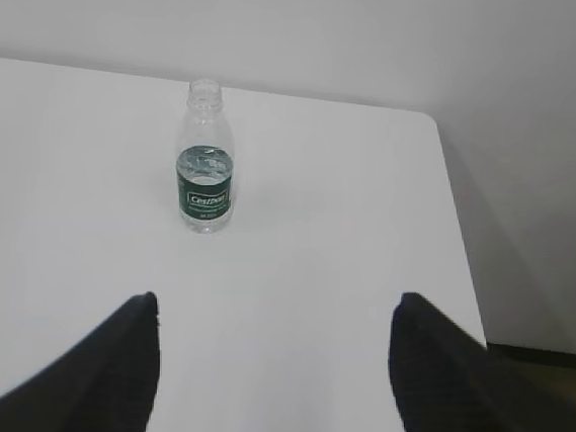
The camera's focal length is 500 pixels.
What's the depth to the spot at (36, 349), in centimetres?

44 centimetres

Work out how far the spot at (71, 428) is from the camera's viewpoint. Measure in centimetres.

7 centimetres

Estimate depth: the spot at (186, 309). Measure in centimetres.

49 centimetres

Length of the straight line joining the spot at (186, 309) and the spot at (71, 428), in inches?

17 inches

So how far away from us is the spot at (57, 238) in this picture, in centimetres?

52 centimetres

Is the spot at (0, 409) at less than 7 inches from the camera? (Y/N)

Y

